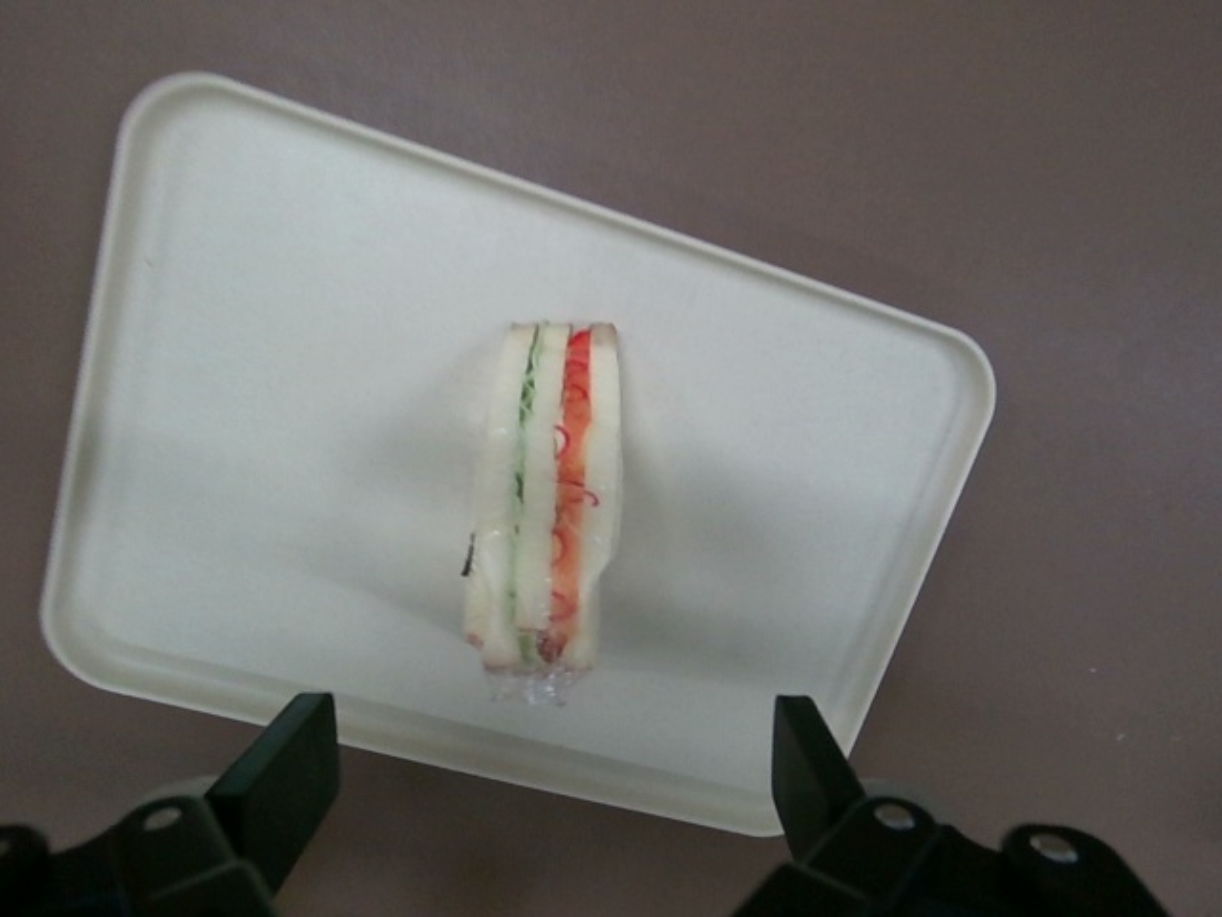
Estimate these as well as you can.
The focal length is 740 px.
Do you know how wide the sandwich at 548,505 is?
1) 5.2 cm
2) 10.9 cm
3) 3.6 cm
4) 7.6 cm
1
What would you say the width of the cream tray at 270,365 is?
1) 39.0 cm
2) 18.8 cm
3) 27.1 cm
3
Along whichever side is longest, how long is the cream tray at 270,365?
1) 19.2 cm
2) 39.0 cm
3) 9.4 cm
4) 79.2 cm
2
